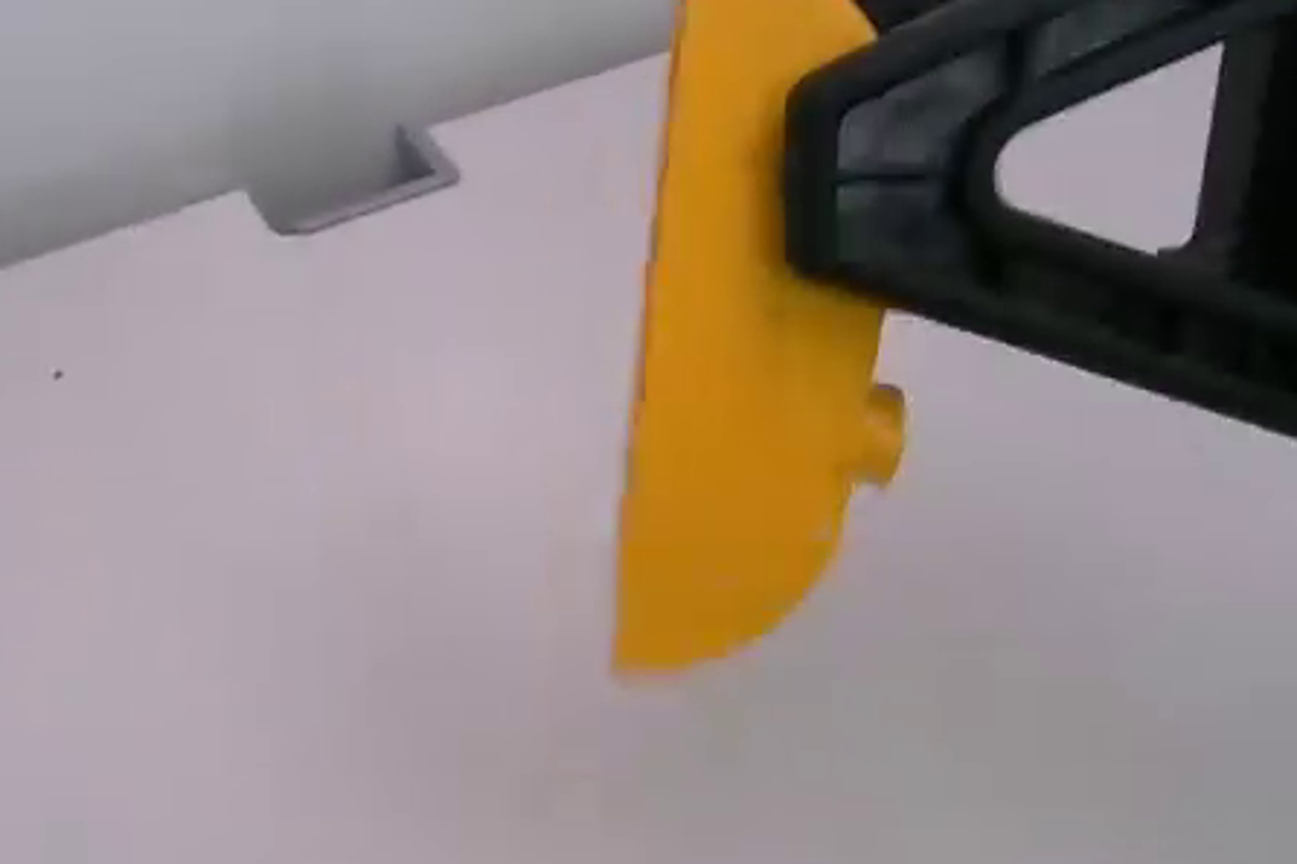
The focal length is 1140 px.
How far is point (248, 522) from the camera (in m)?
0.299
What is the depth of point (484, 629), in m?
0.283
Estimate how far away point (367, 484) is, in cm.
30.8
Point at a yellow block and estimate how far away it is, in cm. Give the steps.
Location: (769, 417)
Endpoints: (648, 299), (879, 325)
Size in pixels = √((879 - 648)² + (325 - 299)²) = 232 px
Actual size ≈ 2.0 cm
Depth = focal length × actual size / size in pixels = 1140 × 2.0 / 232 = 9.8 cm
